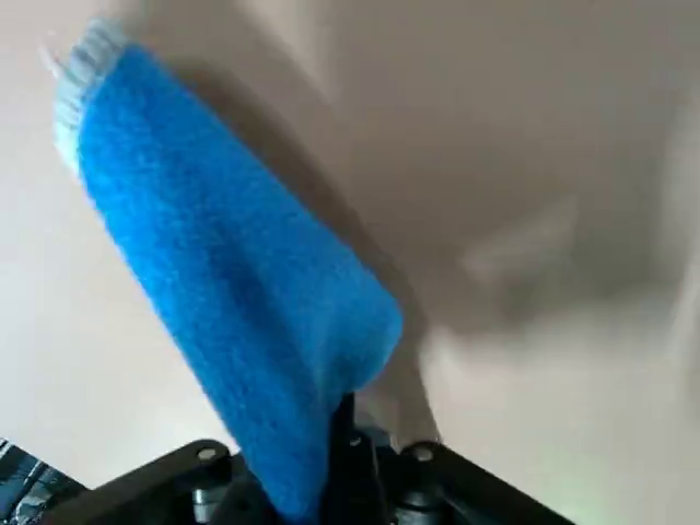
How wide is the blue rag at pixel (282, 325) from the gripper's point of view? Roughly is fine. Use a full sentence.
To fit around the blue rag at pixel (282, 325), the fingers should spread 4 centimeters.
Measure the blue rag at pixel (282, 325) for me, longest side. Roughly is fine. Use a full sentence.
The physical length of the blue rag at pixel (282, 325) comes to roughly 11 centimeters.
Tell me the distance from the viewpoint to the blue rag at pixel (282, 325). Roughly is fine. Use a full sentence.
Seen from the camera, the blue rag at pixel (282, 325) lies at a depth of 9 centimeters.
